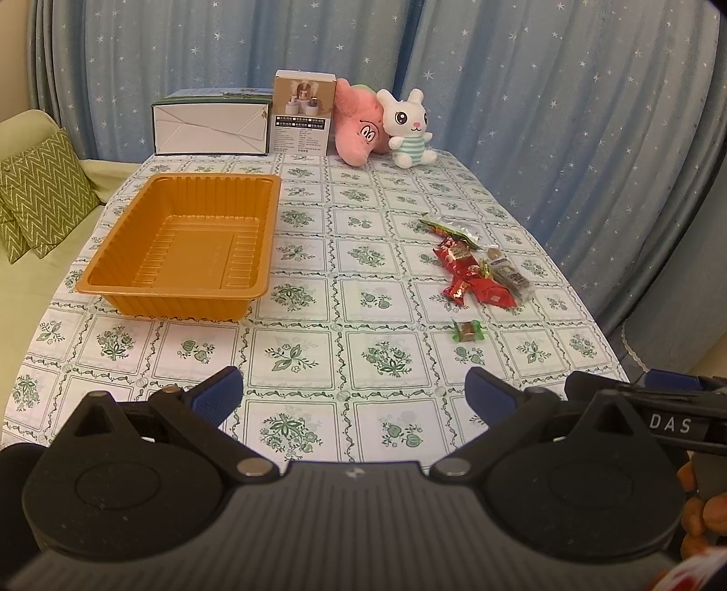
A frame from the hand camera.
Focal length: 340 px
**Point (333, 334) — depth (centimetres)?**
37.3 cm

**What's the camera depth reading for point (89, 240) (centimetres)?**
40.5 cm

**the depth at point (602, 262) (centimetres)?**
106.9 cm

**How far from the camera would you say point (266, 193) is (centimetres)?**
49.4 cm

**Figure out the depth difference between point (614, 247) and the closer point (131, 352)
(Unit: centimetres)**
71.1 cm

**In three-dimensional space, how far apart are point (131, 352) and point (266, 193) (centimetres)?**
30.5 cm

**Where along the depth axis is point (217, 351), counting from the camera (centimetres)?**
33.0 cm

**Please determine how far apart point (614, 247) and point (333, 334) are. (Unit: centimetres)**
122.1 cm

